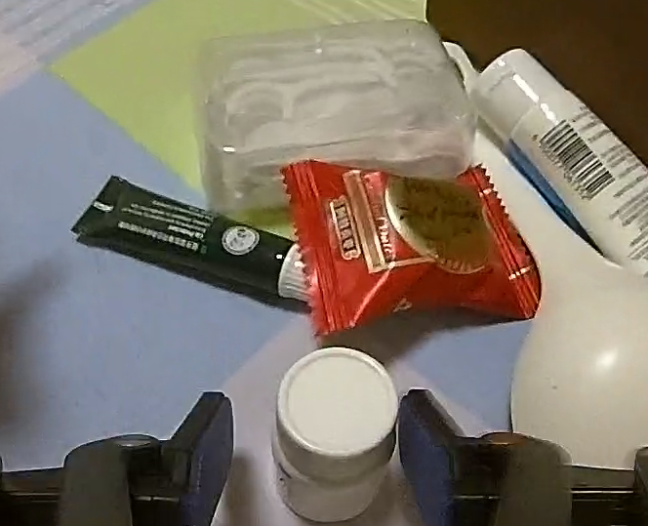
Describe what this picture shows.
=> A gripper's dark fingers are on either side of a small white bottle, with a red packet, a dark tube, a clear plastic box, a white barcoded container and a smooth white object on a blue and green surface.
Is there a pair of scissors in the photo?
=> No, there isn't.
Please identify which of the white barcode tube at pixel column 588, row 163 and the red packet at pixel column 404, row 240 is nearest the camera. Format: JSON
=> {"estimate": "red packet"}
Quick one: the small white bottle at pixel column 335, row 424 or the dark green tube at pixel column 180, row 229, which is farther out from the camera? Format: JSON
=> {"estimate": "dark green tube"}
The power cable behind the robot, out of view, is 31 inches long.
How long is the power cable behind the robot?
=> The power cable is 31 inches long.
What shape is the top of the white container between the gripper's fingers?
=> Round
